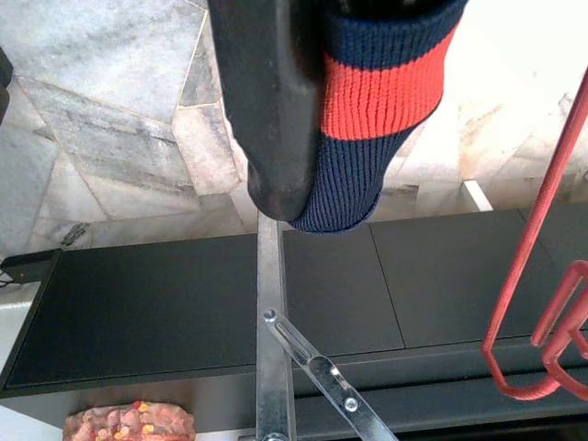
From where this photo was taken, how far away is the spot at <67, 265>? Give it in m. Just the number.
0.808
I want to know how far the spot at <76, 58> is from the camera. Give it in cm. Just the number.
72.3
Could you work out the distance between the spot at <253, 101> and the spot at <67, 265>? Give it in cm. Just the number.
89.1
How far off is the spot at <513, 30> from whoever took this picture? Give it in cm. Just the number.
77.3
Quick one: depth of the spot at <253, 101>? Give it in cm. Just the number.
7.6
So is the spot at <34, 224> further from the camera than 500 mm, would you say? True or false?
True.
